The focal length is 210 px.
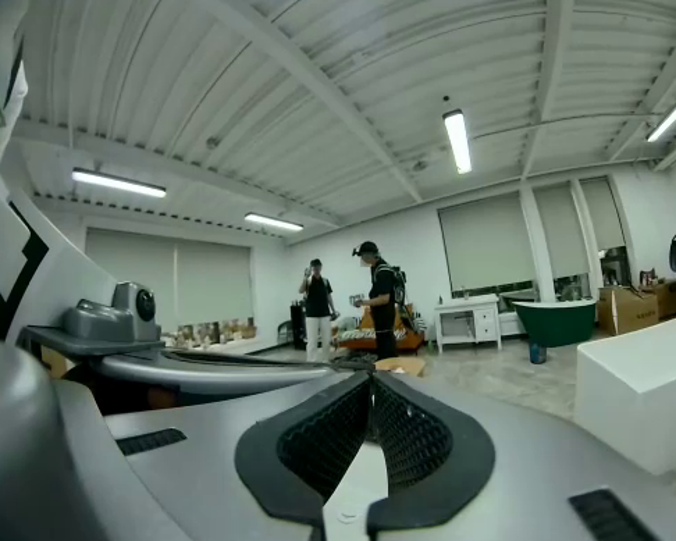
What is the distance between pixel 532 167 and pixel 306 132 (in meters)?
3.461

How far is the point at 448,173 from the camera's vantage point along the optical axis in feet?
9.529

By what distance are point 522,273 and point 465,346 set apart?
1627 millimetres

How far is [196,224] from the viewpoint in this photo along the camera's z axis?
401.9 cm

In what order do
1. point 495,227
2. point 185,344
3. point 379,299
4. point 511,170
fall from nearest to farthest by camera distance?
point 379,299 → point 511,170 → point 495,227 → point 185,344

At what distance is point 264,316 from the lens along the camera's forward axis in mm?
4964

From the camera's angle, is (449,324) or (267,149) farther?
(449,324)

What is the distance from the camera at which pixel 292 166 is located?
8.593 ft

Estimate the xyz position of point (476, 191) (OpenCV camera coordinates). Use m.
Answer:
(2.453, -1.457, 3.146)

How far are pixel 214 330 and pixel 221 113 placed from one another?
402.4 cm

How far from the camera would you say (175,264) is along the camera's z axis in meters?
3.780

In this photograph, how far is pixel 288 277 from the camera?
18.459ft

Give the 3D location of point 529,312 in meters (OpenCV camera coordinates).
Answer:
(2.549, 0.578, 2.109)

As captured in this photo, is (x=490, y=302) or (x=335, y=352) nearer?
(x=490, y=302)

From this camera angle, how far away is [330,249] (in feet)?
16.302

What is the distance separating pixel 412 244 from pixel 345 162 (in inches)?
82.17

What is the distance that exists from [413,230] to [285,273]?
3.411 metres

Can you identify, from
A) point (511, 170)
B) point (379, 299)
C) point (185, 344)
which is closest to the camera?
point (379, 299)

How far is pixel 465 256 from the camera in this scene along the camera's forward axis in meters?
3.361

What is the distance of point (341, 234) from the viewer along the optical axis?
4.805 metres

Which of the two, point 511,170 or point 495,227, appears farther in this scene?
point 495,227

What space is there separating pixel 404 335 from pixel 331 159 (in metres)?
2.816

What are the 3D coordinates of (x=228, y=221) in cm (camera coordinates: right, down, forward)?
(-231.7, -101.2, 423.2)
